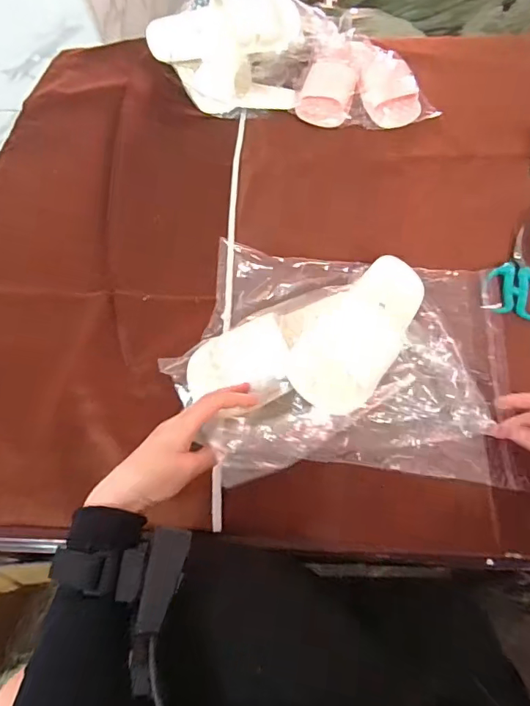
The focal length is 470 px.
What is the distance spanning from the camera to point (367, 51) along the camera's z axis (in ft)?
2.731

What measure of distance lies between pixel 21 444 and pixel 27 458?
0.062ft

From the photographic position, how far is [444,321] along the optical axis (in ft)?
1.974

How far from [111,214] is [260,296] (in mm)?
299

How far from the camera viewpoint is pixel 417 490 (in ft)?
1.708

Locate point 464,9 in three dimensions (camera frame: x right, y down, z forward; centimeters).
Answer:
(73.0, -125.9, 157.7)

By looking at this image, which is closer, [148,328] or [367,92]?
[148,328]

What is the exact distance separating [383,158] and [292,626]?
685 mm

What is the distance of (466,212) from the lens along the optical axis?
2.297 feet

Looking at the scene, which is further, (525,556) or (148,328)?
(148,328)

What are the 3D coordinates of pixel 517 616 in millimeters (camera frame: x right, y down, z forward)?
(232, 239, 444)

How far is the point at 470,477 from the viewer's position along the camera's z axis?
0.504 m

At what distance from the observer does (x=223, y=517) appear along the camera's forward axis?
0.520m

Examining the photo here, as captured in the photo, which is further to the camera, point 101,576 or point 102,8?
point 102,8

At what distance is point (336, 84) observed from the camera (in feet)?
2.672

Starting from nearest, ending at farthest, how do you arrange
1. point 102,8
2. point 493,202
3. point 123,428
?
point 123,428 < point 493,202 < point 102,8

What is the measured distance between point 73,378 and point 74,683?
340 millimetres

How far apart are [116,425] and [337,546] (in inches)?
11.11

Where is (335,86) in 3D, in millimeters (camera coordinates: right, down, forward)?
(130, -493, 815)

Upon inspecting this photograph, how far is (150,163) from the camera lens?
776 mm

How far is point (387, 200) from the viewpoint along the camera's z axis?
0.737 meters

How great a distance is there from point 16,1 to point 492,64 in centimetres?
128.8

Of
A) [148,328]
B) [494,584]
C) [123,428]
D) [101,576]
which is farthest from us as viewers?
[148,328]
